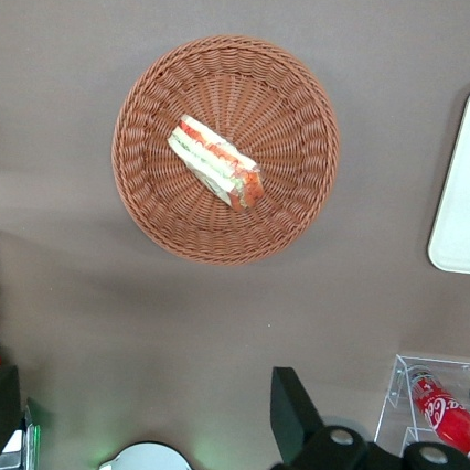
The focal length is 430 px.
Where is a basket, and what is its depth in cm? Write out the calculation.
Position in the image: (239, 84)
Endpoints: (225, 35), (225, 264)
Size in pixels = 264 - 35 = 229 px
Real size ~ 28.9 cm
Distance = focal length * real size / size in pixels = 430 * 28.9 / 229 = 54.3 cm
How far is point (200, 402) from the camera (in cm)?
71.2
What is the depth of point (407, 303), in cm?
64.1
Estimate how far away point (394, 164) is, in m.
0.590
